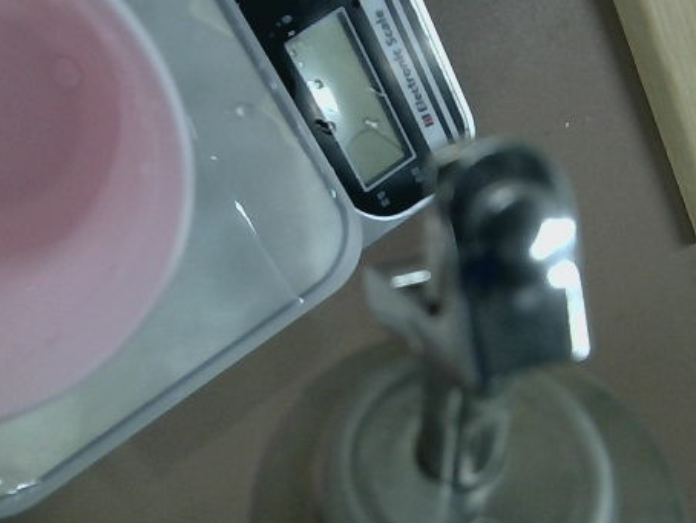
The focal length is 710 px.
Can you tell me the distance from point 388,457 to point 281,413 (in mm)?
131

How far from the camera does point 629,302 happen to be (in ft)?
1.061

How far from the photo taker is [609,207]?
0.983 feet

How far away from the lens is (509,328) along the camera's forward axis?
116mm

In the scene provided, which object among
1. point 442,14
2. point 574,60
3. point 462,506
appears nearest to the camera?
point 462,506

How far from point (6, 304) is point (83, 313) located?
0.023m

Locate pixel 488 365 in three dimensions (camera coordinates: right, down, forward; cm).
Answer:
(2.4, 1.8, 11.8)

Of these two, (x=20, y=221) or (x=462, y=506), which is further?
(x=20, y=221)

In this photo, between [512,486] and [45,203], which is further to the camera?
[45,203]

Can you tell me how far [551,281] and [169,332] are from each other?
127 millimetres

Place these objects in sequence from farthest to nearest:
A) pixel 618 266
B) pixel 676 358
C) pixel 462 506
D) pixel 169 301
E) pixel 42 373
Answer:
1. pixel 676 358
2. pixel 618 266
3. pixel 169 301
4. pixel 462 506
5. pixel 42 373

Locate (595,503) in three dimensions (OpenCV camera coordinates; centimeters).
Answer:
(5.2, 5.1, 14.8)

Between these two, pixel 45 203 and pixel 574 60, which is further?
pixel 574 60

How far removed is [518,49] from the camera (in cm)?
25.8

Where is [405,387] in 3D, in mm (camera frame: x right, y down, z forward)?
(13, 28, 159)

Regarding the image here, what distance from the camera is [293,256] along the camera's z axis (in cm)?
21.4

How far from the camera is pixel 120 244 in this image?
13.2 centimetres

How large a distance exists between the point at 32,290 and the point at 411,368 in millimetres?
80

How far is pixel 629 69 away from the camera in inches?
10.95

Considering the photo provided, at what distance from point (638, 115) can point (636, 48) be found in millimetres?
30

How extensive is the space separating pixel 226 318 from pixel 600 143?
0.170 m

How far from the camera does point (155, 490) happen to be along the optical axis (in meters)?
0.269

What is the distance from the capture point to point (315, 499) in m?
0.151
